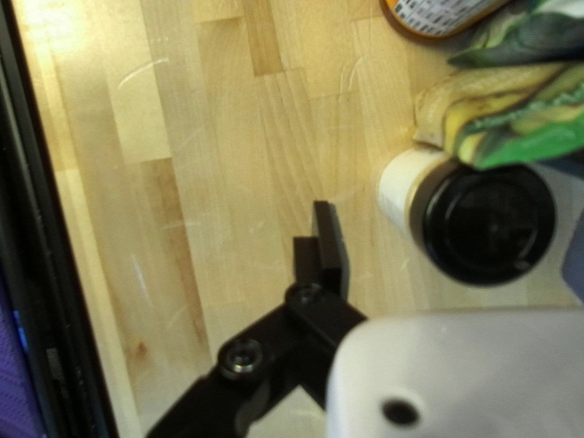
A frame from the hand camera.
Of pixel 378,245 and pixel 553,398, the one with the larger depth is pixel 378,245.
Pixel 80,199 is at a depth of 26cm.
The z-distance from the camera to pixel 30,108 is 25cm.
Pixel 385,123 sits 25cm from the camera.
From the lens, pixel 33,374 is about 27cm away.
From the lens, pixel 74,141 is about 25cm away.
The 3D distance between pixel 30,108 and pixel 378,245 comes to 23cm.
